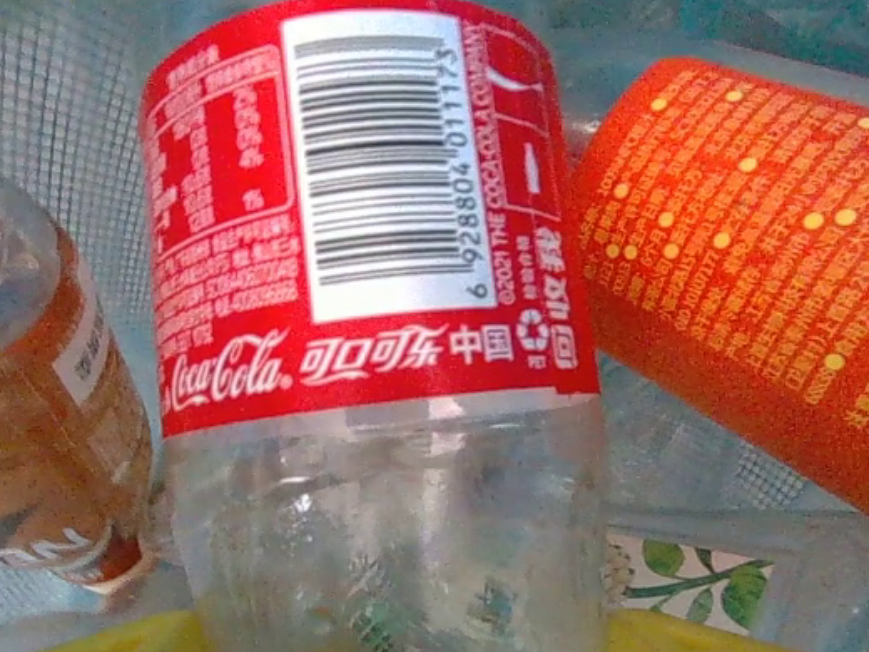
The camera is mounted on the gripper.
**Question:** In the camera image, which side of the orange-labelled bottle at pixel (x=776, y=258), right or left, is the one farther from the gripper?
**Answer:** right

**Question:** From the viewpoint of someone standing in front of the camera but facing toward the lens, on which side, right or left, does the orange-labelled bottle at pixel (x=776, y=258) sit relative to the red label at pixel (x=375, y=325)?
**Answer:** left

